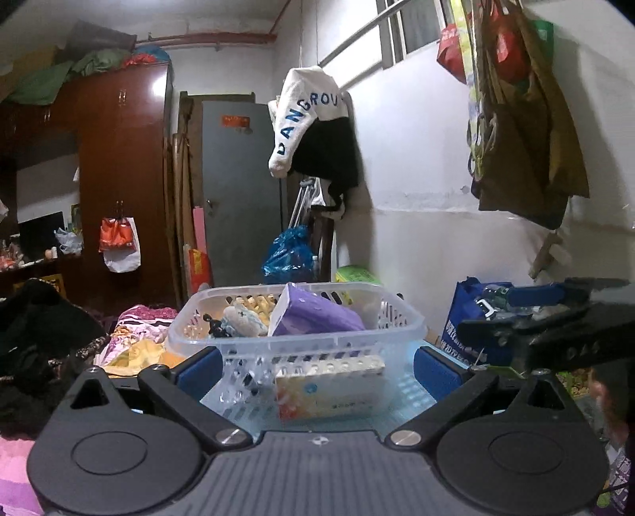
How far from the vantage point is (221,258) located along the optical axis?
274.4 cm

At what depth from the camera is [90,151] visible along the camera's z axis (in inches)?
68.55

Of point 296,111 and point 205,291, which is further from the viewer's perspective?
point 296,111

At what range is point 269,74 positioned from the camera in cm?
263.8

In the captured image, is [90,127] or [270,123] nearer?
[90,127]

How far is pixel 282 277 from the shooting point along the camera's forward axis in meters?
1.69

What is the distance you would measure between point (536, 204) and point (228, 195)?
259.3cm

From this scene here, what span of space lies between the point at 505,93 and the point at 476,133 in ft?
0.48

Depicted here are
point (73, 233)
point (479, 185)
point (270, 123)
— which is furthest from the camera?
point (270, 123)

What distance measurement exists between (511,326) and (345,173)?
4.568 ft

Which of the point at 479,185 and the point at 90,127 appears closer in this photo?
the point at 479,185

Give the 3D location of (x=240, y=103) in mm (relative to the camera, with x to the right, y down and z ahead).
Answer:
(-743, -1746, 2435)

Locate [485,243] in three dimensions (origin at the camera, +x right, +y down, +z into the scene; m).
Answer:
(0.545, -0.124, 0.841)

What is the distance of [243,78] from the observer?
8.365ft

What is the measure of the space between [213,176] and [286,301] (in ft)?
8.43

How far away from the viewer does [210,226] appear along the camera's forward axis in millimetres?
2637

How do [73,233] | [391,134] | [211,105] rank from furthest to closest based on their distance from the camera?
[211,105], [73,233], [391,134]

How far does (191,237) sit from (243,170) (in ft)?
2.65

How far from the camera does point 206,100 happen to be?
7.569ft

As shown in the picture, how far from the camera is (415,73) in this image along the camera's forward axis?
0.95m

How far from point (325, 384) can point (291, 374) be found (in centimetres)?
4.1

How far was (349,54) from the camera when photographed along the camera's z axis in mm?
1327

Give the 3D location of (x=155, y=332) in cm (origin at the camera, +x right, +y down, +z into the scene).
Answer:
(-68.3, 21.5, 110.8)
